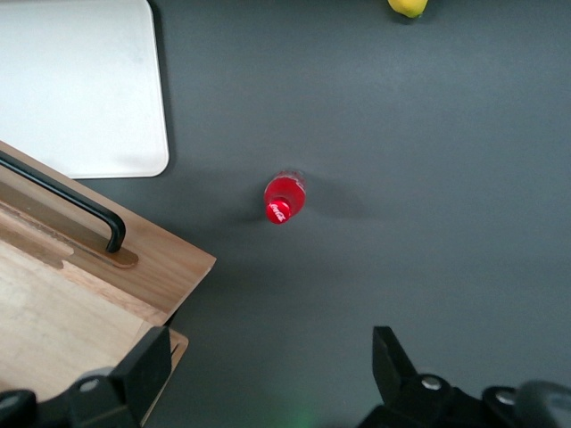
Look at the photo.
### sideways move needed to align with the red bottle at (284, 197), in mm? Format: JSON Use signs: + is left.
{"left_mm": -2}

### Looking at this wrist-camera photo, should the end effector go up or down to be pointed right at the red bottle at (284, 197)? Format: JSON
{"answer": "up"}

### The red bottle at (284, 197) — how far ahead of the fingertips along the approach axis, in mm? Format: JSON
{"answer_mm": 246}

